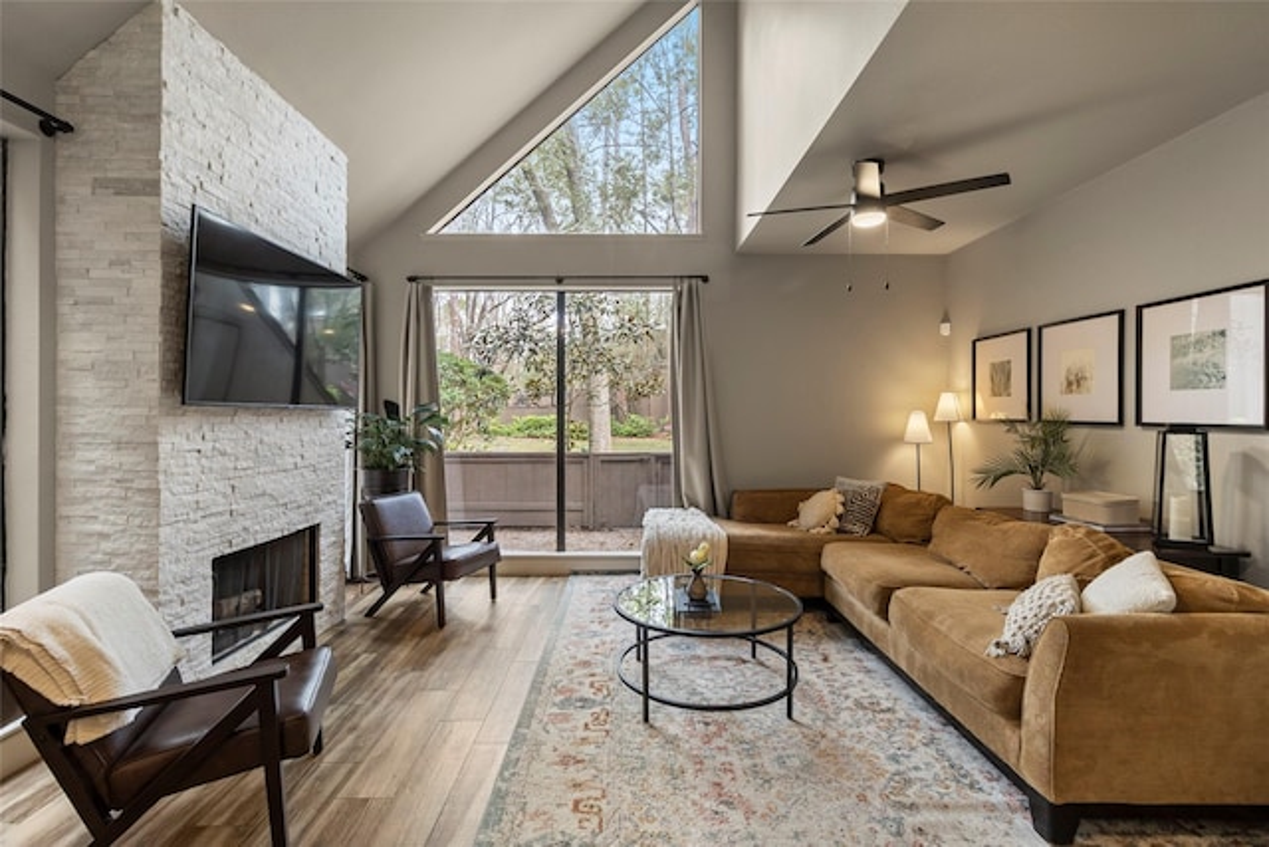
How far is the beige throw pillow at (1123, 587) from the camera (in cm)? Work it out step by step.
Opposite edges: (1080, 597), (1176, 596)
Real span ≈ 33.5 cm
Span in the image = √((1176 − 1080)² + (597 − 596)²) = 96 px
Focal length ≈ 630 px
Distance = focal length × real span / span in the image = 630 × 33.5 / 96 = 219.8 cm
